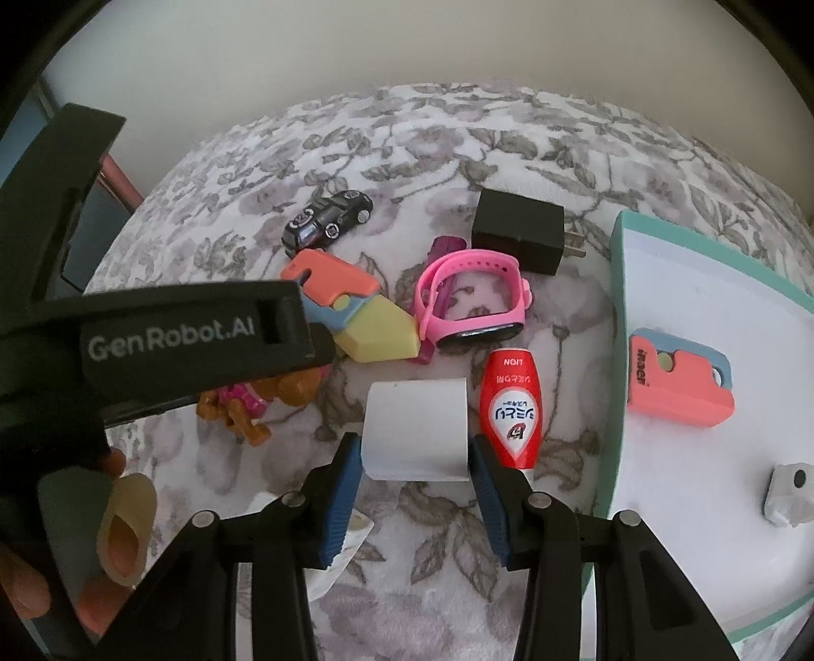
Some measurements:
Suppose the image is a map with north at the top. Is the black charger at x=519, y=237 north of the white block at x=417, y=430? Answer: yes
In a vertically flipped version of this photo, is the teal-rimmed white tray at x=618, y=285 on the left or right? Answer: right
